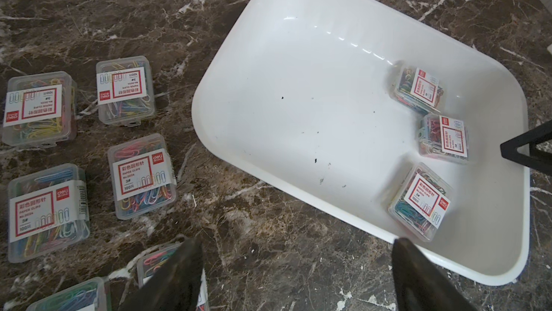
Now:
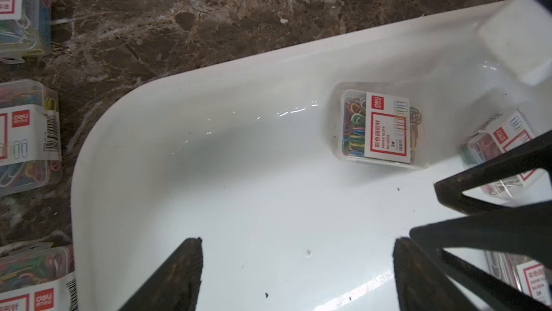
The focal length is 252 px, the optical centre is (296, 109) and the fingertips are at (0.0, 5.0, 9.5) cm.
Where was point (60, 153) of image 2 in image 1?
[175, 180]
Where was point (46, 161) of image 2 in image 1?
[173, 184]
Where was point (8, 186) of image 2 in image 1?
[154, 203]
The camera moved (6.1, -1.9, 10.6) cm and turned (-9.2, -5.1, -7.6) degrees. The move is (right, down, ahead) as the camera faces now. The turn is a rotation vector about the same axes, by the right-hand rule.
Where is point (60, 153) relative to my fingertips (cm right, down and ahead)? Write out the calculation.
Same point in image 1: (175, 180)
Lens distortion: small
Corrected for the turn = (175, 180) rotated by (9.2, 5.1, 7.6) degrees = (199, 122)
Disparity in x = 199 - 60 = 139 px
Pixels from centre = 199 - 296 = -97 px
Depth = (focal length × move right - pixels from centre × move ahead) / disparity = (252 × 6.1 - (-97) × 10.6) / 139 = (1537.2 - (-1028.2)) / 139 = 2565.4 / 139 = 18.5 cm
Right of the camera ≈ -17.3 cm
Down from the camera ≈ 3.0 cm
From the fingertips = (right, down, depth) - fingertips = (-17.3, 3.0, 18.5) - (0.0, 5.0, 9.5) = (-17.3, -2.0, 9.0) cm
Would closing now pinch that exact spot? no
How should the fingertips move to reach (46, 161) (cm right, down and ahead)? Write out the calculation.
Same point in image 1: (173, 184)
Lens distortion: small
Corrected for the turn = (173, 184) rotated by (9.2, 5.1, 7.6) degrees = (197, 126)
Disparity in x = 197 - 46 = 151 px
Pixels from centre = 197 - 296 = -99 px
Depth = (focal length × move right - pixels from centre × move ahead) / disparity = (252 × 6.1 - (-99) × 10.6) / 151 = (1537.2 - (-1049.4)) / 151 = 2586.6 / 151 = 17.1 cm
Right of the camera ≈ -17.0 cm
Down from the camera ≈ 3.3 cm
From the fingertips = (right, down, depth) - fingertips = (-17.0, 3.3, 17.1) - (0.0, 5.0, 9.5) = (-17.0, -1.7, 7.6) cm
Would closing now pinch that exact spot? no
